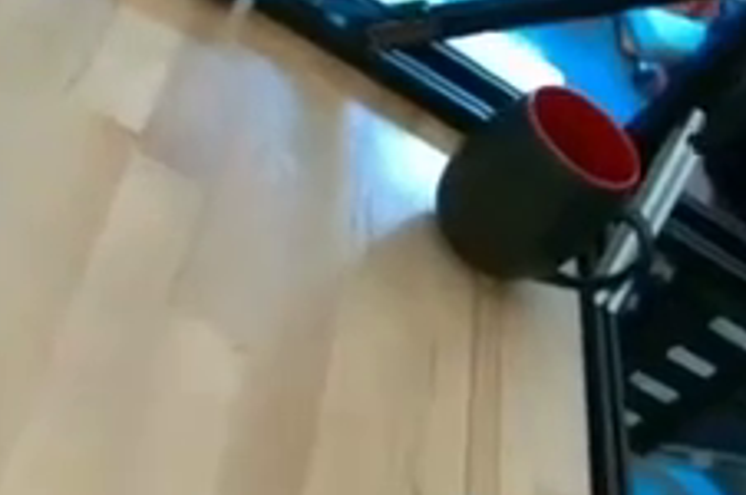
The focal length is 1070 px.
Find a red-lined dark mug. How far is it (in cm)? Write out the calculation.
Pixel: (542, 173)
Edges: (440, 188), (635, 188)
Span in pixels = 635 - 440 = 195 px
Real span ≈ 11.9 cm
Distance = focal length * real span / span in pixels = 1070 * 11.9 / 195 = 65.3 cm
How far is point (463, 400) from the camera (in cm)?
63.0
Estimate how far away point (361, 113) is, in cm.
75.1
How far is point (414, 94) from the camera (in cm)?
78.7
